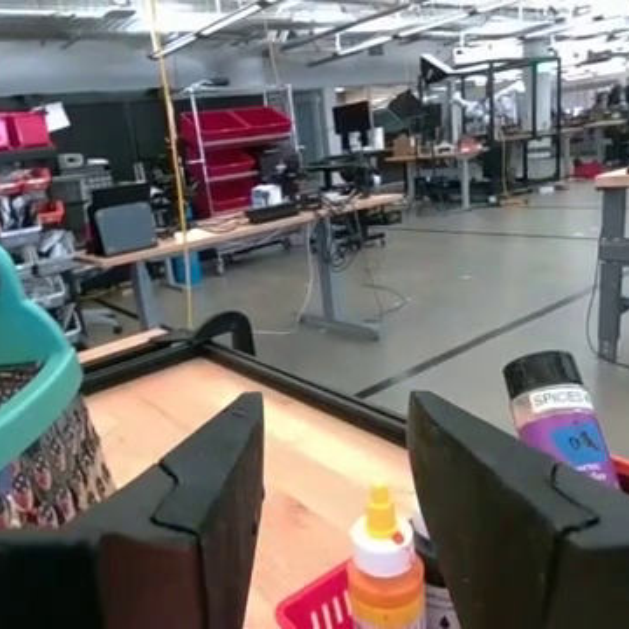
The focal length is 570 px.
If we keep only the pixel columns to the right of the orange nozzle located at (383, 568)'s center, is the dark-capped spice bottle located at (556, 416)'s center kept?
Yes.
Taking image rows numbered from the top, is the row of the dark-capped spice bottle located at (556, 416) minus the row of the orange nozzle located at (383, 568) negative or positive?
Negative.
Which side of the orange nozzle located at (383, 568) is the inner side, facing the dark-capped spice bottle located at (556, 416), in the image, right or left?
Right.
